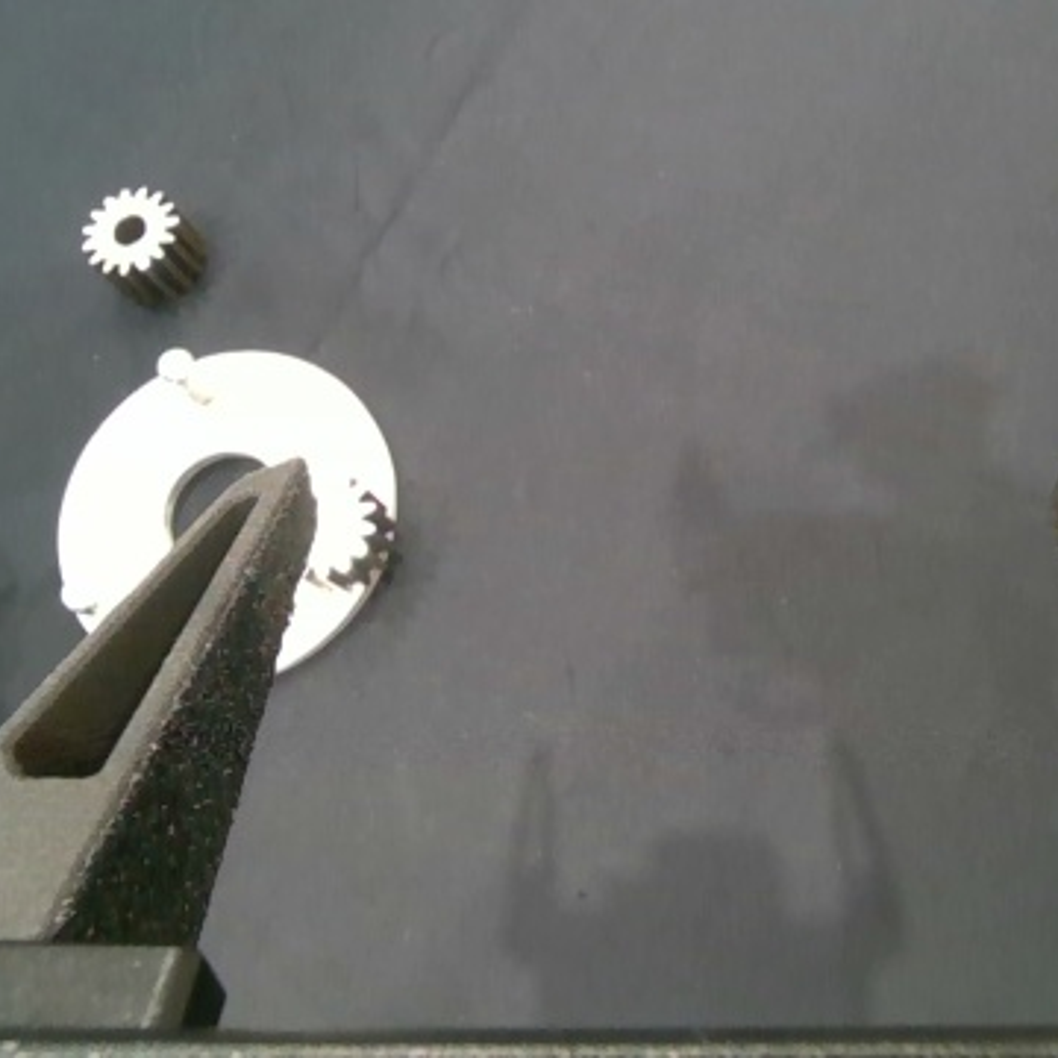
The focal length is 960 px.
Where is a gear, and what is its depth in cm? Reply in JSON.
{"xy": [142, 248], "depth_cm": 40.4}
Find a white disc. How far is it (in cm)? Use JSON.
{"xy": [251, 407], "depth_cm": 39.3}
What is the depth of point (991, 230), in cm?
38.9
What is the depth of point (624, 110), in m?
0.42
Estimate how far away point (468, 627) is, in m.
0.37
